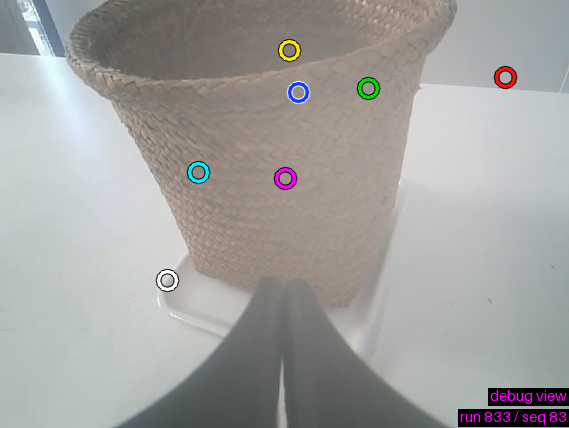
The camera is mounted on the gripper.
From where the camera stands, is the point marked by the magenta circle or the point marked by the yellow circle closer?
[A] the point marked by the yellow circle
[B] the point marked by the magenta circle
B
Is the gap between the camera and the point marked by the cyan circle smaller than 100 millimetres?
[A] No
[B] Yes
A
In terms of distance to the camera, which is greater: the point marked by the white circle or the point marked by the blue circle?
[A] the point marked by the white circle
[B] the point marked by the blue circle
A
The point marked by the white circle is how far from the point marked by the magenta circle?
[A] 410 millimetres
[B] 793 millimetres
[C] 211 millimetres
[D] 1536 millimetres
C
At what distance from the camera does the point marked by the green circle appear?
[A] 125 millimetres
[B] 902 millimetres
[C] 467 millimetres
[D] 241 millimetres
D
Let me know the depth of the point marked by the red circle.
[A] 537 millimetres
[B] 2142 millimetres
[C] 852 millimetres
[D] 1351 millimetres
C
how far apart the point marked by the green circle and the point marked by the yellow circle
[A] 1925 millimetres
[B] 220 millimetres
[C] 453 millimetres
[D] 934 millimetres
B
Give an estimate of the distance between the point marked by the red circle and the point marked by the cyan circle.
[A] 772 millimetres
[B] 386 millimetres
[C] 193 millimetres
A
